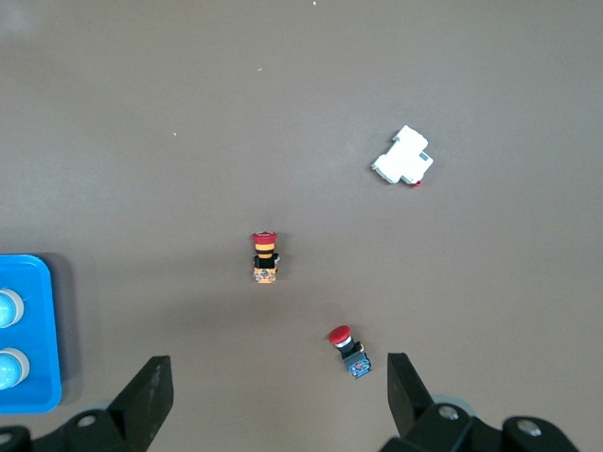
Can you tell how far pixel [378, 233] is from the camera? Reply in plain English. Estimated at 580 mm.
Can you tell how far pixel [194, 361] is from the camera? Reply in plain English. Approximately 611 mm.
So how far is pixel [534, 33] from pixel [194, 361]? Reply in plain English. I'd say 742 mm.
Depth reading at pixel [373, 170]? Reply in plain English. Roughly 572 mm from the viewpoint.
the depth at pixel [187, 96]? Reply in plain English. That's 572 mm.
